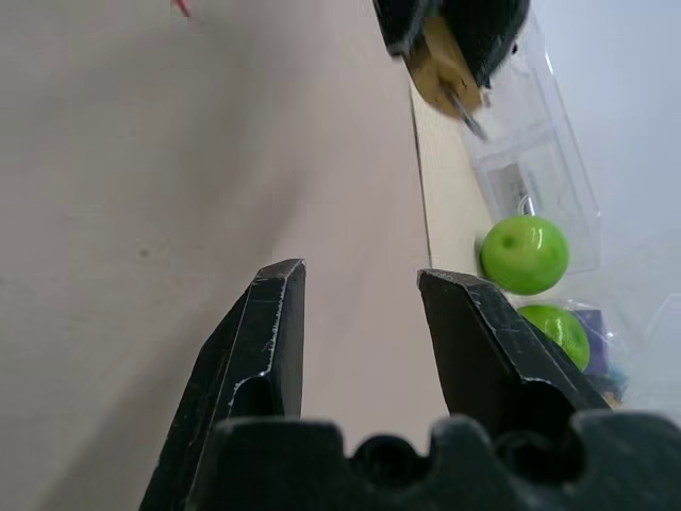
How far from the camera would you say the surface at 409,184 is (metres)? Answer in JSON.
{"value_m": 0.322}

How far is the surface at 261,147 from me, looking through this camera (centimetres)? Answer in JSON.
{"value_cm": 18.6}

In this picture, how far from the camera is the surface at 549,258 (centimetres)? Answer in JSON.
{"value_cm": 35.0}

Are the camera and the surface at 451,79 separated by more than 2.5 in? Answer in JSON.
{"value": true}

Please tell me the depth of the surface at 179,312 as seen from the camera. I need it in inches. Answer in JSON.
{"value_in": 5.2}

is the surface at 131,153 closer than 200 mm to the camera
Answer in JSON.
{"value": true}

